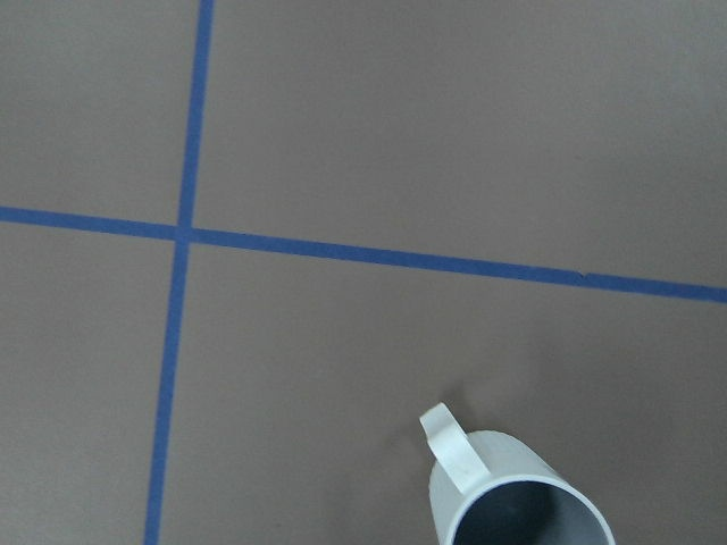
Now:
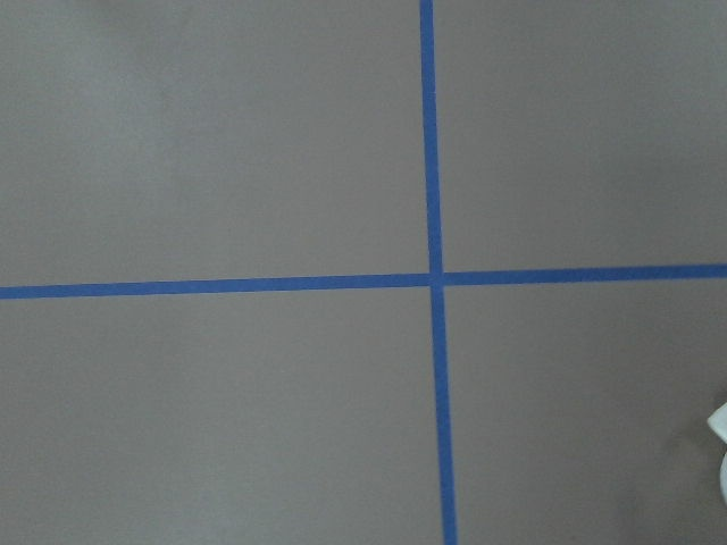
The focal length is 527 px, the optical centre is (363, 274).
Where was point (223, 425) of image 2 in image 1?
out of view
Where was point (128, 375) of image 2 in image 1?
out of view
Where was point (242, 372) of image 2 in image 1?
out of view
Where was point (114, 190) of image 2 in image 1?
out of view
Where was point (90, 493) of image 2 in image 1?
out of view
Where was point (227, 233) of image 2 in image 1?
out of view
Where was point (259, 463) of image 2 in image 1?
out of view
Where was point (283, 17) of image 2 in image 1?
out of view
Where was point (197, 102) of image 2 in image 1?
out of view
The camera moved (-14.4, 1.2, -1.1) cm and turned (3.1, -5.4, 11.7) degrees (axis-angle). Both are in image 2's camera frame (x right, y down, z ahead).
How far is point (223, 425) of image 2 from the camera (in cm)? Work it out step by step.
In image 1: out of view, so can't triangulate
Depth by eye ≈ 40.4 cm
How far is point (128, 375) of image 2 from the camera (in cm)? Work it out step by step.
In image 1: out of view, so can't triangulate
Depth by eye ≈ 41.7 cm
